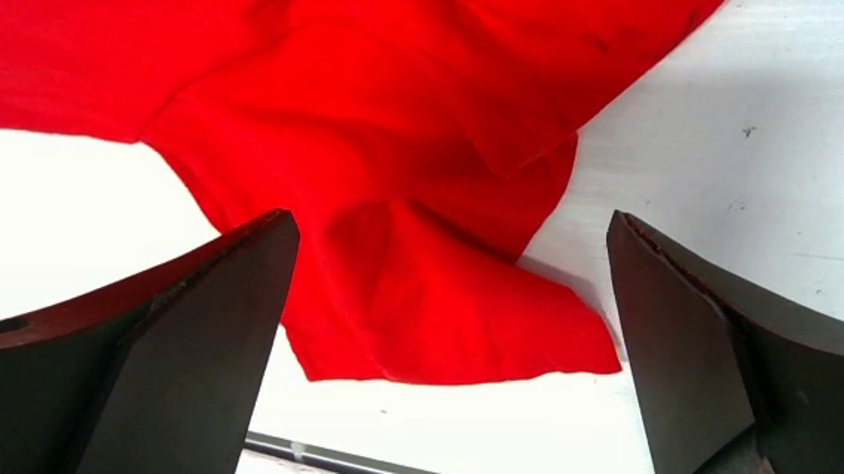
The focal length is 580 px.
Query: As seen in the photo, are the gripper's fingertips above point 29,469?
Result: yes
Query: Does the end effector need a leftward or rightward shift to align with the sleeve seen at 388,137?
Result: left
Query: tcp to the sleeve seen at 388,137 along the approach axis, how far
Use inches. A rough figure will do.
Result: 2 in
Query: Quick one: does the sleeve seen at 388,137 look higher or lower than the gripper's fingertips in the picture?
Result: higher
